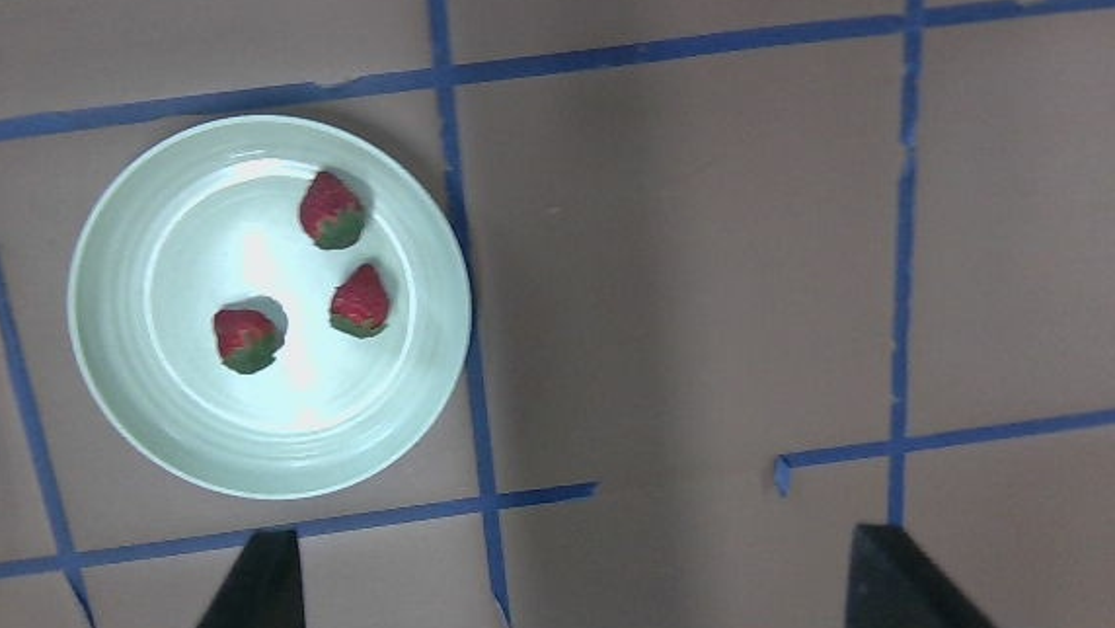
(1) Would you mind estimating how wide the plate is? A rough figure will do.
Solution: My estimate is 20cm.
